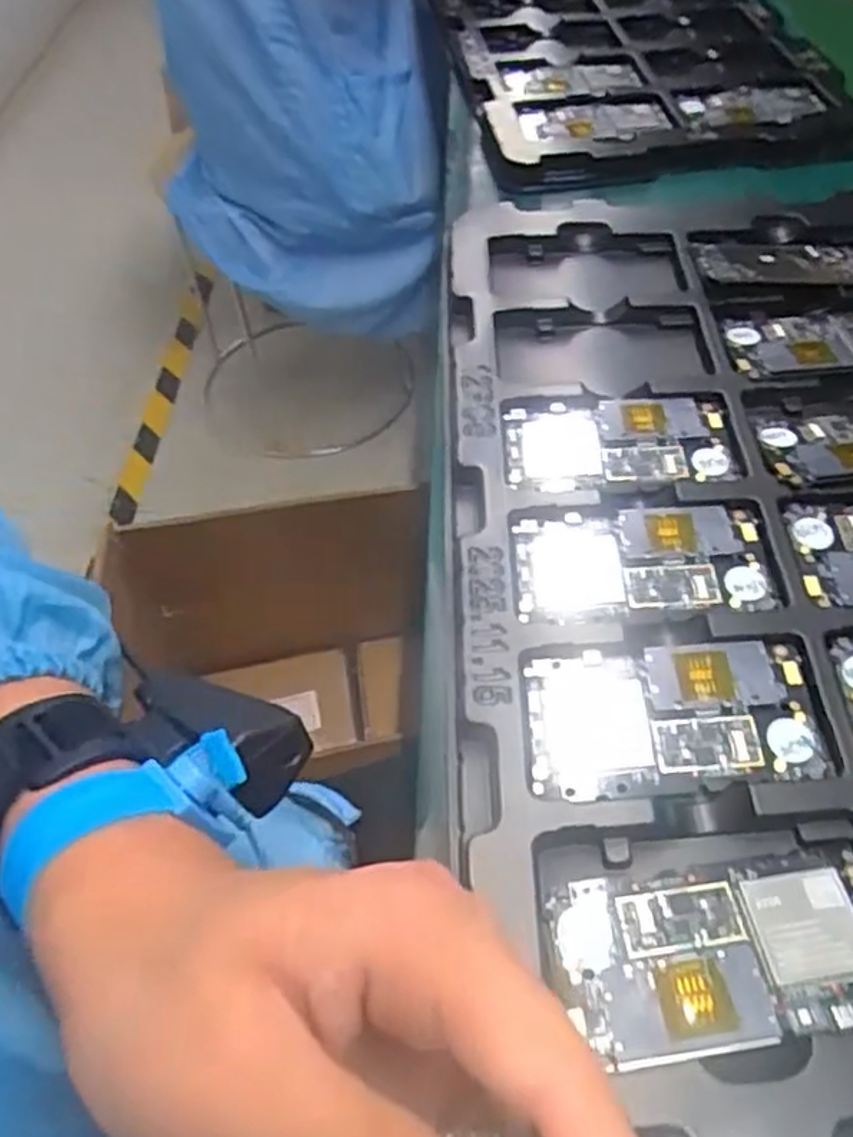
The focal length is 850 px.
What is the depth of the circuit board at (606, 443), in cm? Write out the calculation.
Edge pixels: (503, 449), (728, 433)
True span ≈ 12.8 cm
Span in the image = √((728 − 503)² + (449 − 433)²) = 226 px
Depth = focal length × true span / span in the image = 850 × 12.8 / 226 = 48.1 cm
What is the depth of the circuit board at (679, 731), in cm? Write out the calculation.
Edge pixels: (526, 731), (813, 700)
True span ≈ 12.6 cm
Span in the image = √((813 − 526)² + (731 − 700)²) = 289 px
Depth = focal length × true span / span in the image = 850 × 12.6 / 289 = 37.1 cm
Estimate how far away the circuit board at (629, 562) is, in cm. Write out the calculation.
Edge pixels: (512, 570), (771, 556)
True span ≈ 13.0 cm
Span in the image = √((771 − 512)² + (570 − 556)²) = 259 px
Depth = focal length × true span / span in the image = 850 × 13.0 / 259 = 42.7 cm
